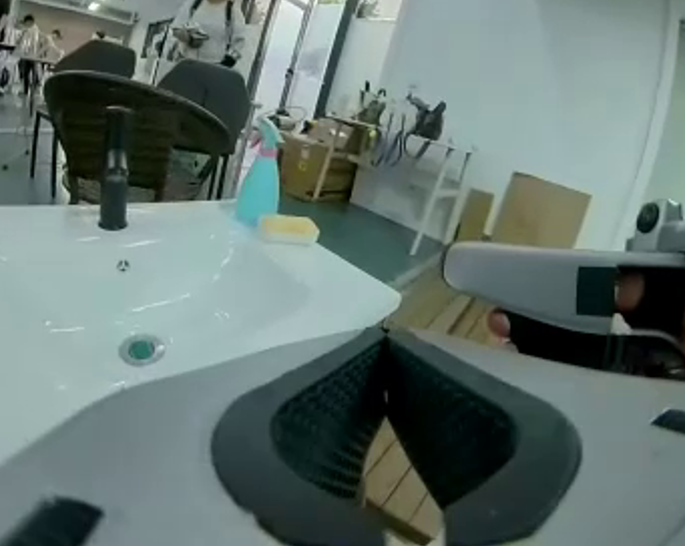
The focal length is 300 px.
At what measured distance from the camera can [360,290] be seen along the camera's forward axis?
471mm

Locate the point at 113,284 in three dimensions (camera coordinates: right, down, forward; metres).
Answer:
(-0.318, 0.032, 0.391)

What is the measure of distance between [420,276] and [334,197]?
1.159 metres

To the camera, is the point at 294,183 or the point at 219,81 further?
the point at 294,183

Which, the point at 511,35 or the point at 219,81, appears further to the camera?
the point at 511,35

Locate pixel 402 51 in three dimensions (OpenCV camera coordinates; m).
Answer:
(0.510, -1.956, 2.165)

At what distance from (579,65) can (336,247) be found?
217.6 cm

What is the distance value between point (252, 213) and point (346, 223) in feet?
5.443

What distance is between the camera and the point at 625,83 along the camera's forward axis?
126.8cm

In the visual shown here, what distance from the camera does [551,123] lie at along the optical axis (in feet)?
5.529

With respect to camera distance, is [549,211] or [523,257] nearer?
[523,257]

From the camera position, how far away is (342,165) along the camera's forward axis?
2.492m

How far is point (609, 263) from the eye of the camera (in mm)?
89

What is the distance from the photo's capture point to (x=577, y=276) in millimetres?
98

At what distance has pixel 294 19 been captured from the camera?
3.193m

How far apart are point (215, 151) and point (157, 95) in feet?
0.826

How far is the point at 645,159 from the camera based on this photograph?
1361mm

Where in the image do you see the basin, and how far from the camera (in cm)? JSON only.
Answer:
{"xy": [119, 294], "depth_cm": 39.3}
